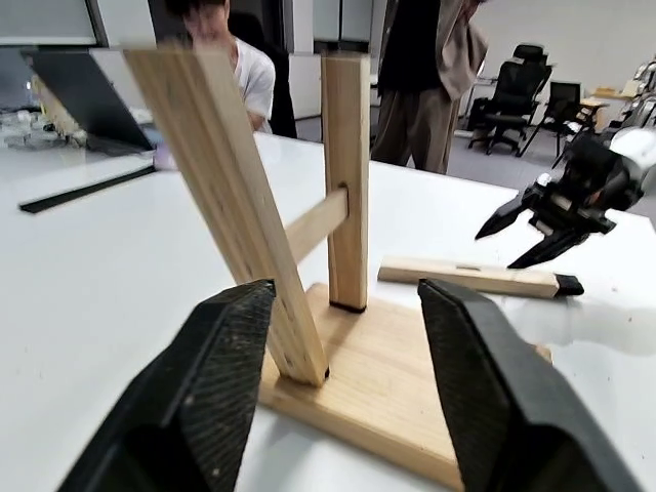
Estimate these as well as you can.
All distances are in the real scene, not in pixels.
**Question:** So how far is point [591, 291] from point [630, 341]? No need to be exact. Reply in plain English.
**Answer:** Roughly 0.08 m in a straight line.

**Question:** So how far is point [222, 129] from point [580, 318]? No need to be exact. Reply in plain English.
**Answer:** Roughly 0.41 m in a straight line.

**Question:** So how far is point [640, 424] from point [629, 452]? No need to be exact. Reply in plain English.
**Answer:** Roughly 0.03 m in a straight line.

